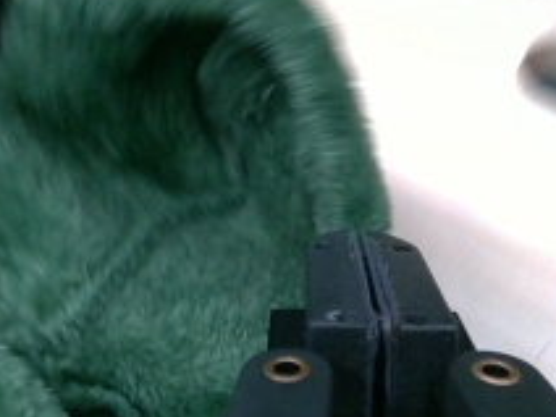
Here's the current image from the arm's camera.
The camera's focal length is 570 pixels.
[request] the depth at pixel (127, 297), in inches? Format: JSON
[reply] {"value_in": 6.5}
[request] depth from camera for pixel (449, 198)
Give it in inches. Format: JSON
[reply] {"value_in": 7.8}
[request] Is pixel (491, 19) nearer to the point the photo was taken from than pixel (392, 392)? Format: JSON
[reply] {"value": false}
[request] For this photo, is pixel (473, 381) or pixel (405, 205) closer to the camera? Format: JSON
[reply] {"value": "pixel (473, 381)"}
